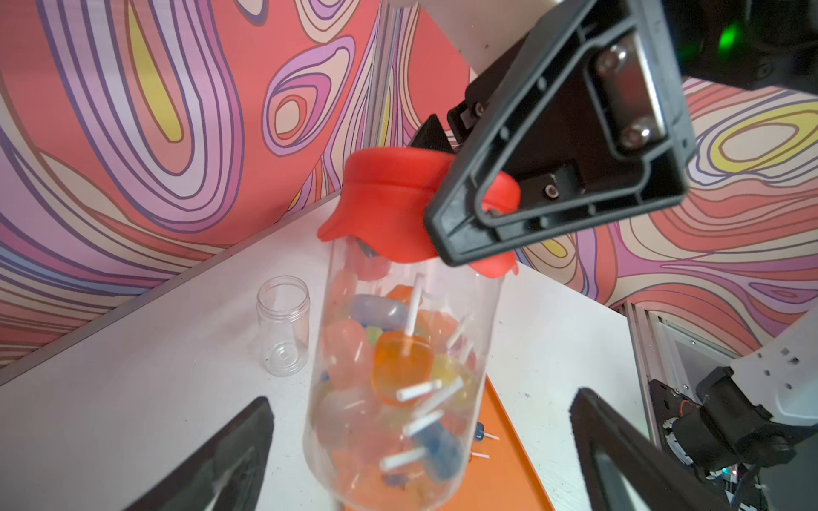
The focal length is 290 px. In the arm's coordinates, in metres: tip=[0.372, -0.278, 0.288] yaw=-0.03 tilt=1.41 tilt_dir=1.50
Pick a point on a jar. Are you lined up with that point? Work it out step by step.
Jar: at (407, 316)
Going straight down, the gripper lands at: (410, 412)
Offset right in the picture ≈ -0.008 m
Offset up in the picture ≈ 0.013 m
Picture right, in the arm's axes = (cos(yaw), sin(yaw)) = (cos(-0.03), sin(-0.03)) = (1.000, -0.030)
Picture up, in the arm's axes = (-sin(yaw), cos(yaw)) = (0.030, 1.000)
Move = offset right × picture right + offset up × picture up = -0.008 × (1.000, -0.030) + 0.013 × (0.030, 1.000) = (-0.008, 0.013) m
Goal = tip + move = (0.372, -0.278) + (-0.008, 0.013) = (0.364, -0.265) m
Distance to move = √((-0.008)² + 0.013²) = 0.015 m
Lined up (within 0.02 m)? 0.015 < 0.02, so yes
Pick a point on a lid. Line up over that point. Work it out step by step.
Lid: at (393, 178)
Going straight down, the gripper lands at: (410, 412)
Offset right in the picture ≈ -0.020 m
Offset up in the picture ≈ 0.031 m
Picture right, in the arm's axes = (cos(yaw), sin(yaw)) = (cos(-0.03), sin(-0.03)) = (1.000, -0.030)
Picture up, in the arm's axes = (-sin(yaw), cos(yaw)) = (0.030, 1.000)
Move = offset right × picture right + offset up × picture up = -0.020 × (1.000, -0.030) + 0.031 × (0.030, 1.000) = (-0.019, 0.032) m
Goal = tip + move = (0.372, -0.278) + (-0.019, 0.032) = (0.353, -0.246) m
Distance to move = √((-0.019)² + 0.032²) = 0.037 m
Lined up before moving (within 0.02 m)? 0.037 ≥ 0.02, so no
